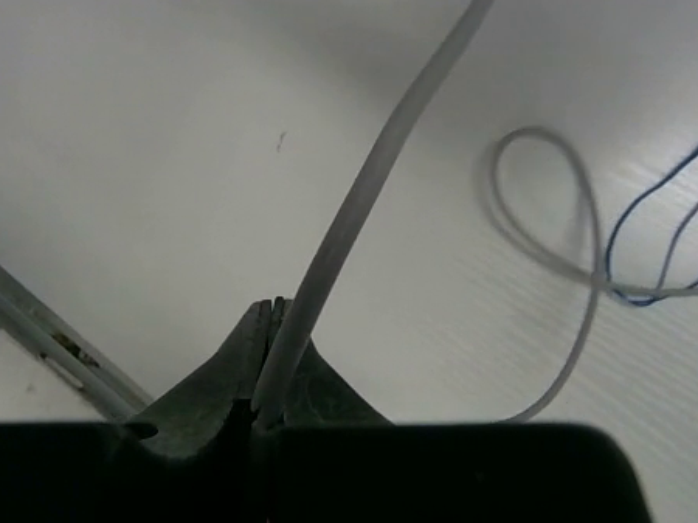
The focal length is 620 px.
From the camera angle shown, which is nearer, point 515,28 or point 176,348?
point 515,28

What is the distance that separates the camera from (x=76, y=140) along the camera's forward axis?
408 millimetres

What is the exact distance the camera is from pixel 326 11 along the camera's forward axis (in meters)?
0.365

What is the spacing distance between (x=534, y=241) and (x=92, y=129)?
0.966 feet

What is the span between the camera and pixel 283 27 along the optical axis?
1.219 feet

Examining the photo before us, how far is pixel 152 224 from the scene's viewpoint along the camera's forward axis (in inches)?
15.55

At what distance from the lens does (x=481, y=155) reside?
34.7 cm

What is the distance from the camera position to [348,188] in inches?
14.36

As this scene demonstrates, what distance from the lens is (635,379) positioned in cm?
33.3

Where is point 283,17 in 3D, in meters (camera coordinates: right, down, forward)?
(-0.041, -0.151, 0.372)

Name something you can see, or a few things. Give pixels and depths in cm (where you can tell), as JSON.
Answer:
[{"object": "thin grey cable", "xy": [387, 166]}, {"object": "table", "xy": [542, 213], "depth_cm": 34.1}]

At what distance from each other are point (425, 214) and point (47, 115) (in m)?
0.274

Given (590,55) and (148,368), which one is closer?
(590,55)

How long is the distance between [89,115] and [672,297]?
0.372 meters

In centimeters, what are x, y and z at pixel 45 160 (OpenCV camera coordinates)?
(-21.5, -7.1, 41.4)

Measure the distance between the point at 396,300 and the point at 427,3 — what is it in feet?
0.565

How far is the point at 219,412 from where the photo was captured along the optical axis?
0.080 metres

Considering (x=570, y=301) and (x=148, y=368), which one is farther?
(x=148, y=368)
